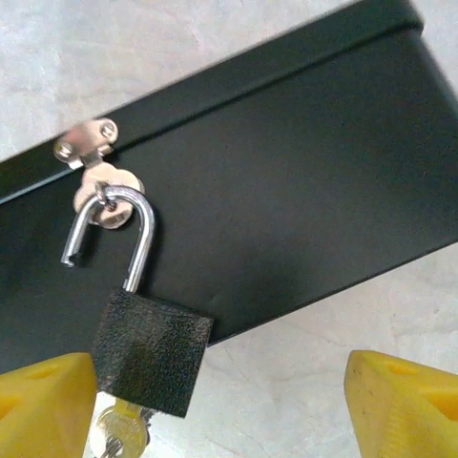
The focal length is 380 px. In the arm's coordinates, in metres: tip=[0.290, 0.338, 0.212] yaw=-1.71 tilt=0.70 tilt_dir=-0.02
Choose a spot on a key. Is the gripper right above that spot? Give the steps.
Key: at (123, 434)
Going straight down, the gripper lands at: (244, 338)
Error right in the picture ≈ -0.031 m
Error up in the picture ≈ -0.019 m
Picture right, in the arm's axes = (cos(yaw), sin(yaw)) = (cos(-1.71), sin(-1.71)) = (-0.139, -0.990)
Picture up, in the arm's axes = (-sin(yaw), cos(yaw)) = (0.990, -0.139)
Move = error right × picture right + error up × picture up = -0.031 × (-0.139, -0.990) + (-0.019) × (0.990, -0.139) = (-0.015, 0.033) m
New position = tip + move = (0.290, 0.338) + (-0.015, 0.033) = (0.275, 0.371) m
Length of the move = √((-0.015)² + 0.033²) = 0.036 m
Lined up (within 0.02 m)? 0.036 ≥ 0.02, so no
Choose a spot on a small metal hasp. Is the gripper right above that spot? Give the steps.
Small metal hasp: at (86, 147)
Going straight down, the gripper lands at: (244, 338)
Error right in the picture ≈ -0.046 m
Error up in the picture ≈ 0.070 m
Picture right, in the arm's axes = (cos(yaw), sin(yaw)) = (cos(-1.71), sin(-1.71)) = (-0.139, -0.990)
Picture up, in the arm's axes = (-sin(yaw), cos(yaw)) = (0.990, -0.139)
Move = error right × picture right + error up × picture up = -0.046 × (-0.139, -0.990) + 0.070 × (0.990, -0.139) = (0.076, 0.036) m
New position = tip + move = (0.290, 0.338) + (0.076, 0.036) = (0.366, 0.374) m
Length of the move = √(0.076² + 0.036²) = 0.084 m
Lined up (within 0.02 m)? 0.084 ≥ 0.02, so no
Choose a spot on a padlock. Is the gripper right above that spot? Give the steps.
Padlock: at (152, 348)
Going straight down, the gripper lands at: (244, 338)
Error right in the picture ≈ -0.020 m
Error up in the picture ≈ 0.005 m, ignoring height (the point only appears below the landing spot because of the viewpoint)
Picture right, in the arm's axes = (cos(yaw), sin(yaw)) = (cos(-1.71), sin(-1.71)) = (-0.139, -0.990)
Picture up, in the arm's axes = (-sin(yaw), cos(yaw)) = (0.990, -0.139)
Move = error right × picture right + error up × picture up = -0.020 × (-0.139, -0.990) + 0.005 × (0.990, -0.139) = (0.008, 0.019) m
New position = tip + move = (0.290, 0.338) + (0.008, 0.019) = (0.298, 0.357) m
Length of the move = √(0.008² + 0.019²) = 0.021 m
Lined up (within 0.02 m)? 0.021 ≥ 0.02, so no
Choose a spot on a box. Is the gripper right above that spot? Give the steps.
Box: at (313, 191)
Going straight down, the gripper lands at: (244, 338)
Error right in the picture ≈ 0.029 m
Error up in the picture ≈ 0.054 m
Picture right, in the arm's axes = (cos(yaw), sin(yaw)) = (cos(-1.71), sin(-1.71)) = (-0.139, -0.990)
Picture up, in the arm's axes = (-sin(yaw), cos(yaw)) = (0.990, -0.139)
Move = error right × picture right + error up × picture up = 0.029 × (-0.139, -0.990) + 0.054 × (0.990, -0.139) = (0.049, -0.036) m
New position = tip + move = (0.290, 0.338) + (0.049, -0.036) = (0.339, 0.302) m
Length of the move = √(0.049² + (-0.036)²) = 0.061 m
Lined up (within 0.02 m)? 0.061 ≥ 0.02, so no
